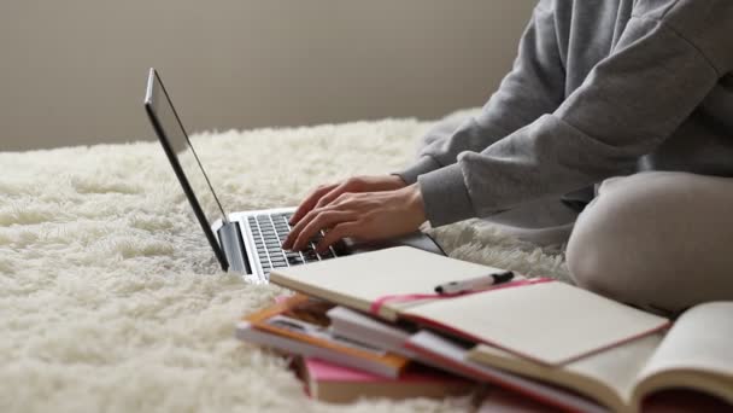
Input: distance camera the laptop seen at 241,228
(in cm) Roughly is fine. Just the number.
Output: 130
Input: Which one is farther, camera-wise: the laptop keyboard seen at 275,238 or the book seen at 473,315?
Output: laptop keyboard
Input: I'm trying to figure out how much farther back the surface at 657,260 is than the pink notebook seen at 375,384. Any idea? (in cm) Roughly is fine. Just the number.
Output: 15
Input: Checking: how far is the surface at 487,166 from my camera right now? (in cm) Roughly is fine. Just the number.
Output: 117
Input: What is the depth value of the black pen seen at 475,283? (in cm) Roughly is fine. Just the number.
Output: 99
